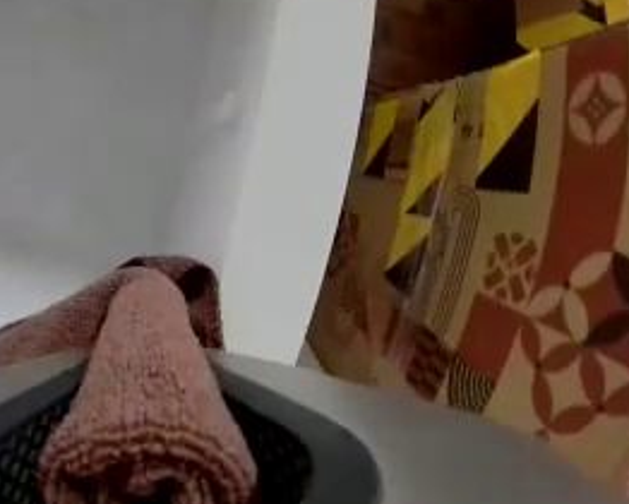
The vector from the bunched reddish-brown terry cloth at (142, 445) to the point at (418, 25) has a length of 25 in.
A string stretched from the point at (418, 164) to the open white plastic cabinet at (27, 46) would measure 14 in.
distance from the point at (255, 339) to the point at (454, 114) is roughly 9 in
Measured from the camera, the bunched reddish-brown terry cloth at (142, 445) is 2 in away.
